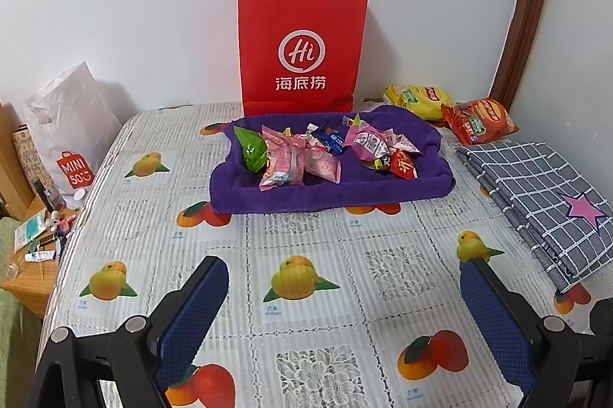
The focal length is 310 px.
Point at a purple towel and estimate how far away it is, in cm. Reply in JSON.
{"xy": [330, 190], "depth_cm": 41.9}
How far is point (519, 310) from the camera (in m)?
0.073
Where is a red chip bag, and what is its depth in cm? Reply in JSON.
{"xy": [478, 124], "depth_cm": 61.5}
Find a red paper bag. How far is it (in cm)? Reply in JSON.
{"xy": [301, 49], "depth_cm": 51.5}
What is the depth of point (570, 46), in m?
0.551
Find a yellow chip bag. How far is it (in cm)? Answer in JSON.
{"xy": [416, 101], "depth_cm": 65.9}
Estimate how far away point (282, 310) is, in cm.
30.3
